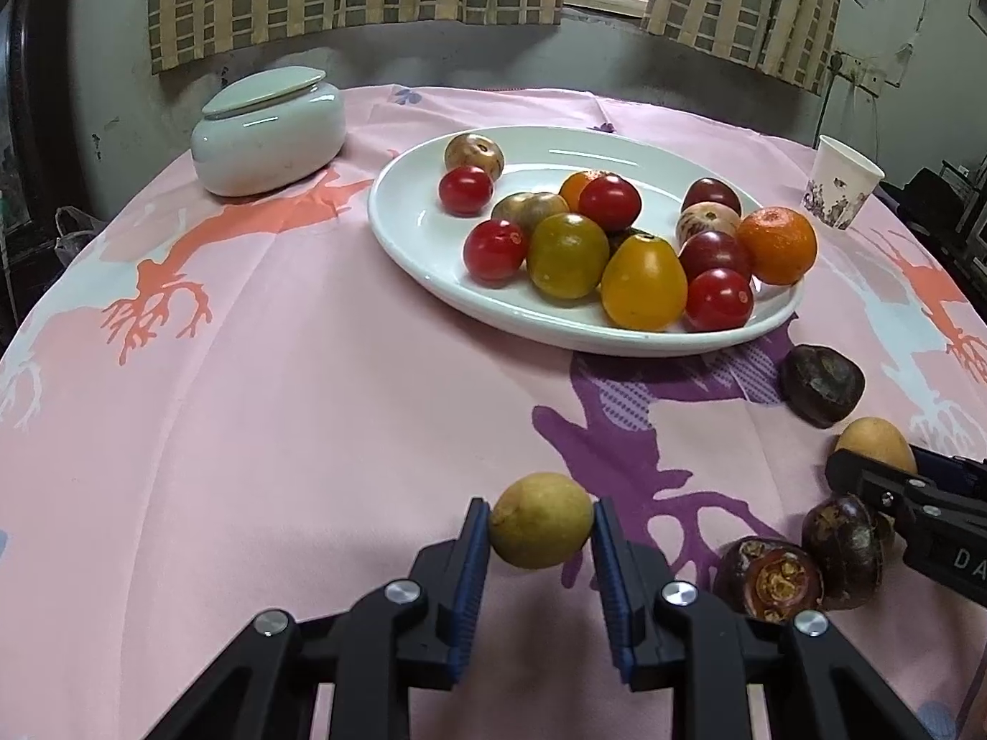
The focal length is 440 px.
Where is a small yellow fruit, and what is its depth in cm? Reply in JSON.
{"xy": [544, 516], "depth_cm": 10.8}
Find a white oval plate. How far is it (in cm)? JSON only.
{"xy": [413, 228], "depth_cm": 22.7}
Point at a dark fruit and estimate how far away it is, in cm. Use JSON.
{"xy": [824, 386], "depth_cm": 17.6}
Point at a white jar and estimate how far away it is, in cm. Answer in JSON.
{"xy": [273, 127], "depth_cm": 23.2}
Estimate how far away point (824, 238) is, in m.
0.33
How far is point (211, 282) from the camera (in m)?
0.20
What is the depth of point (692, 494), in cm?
15.5
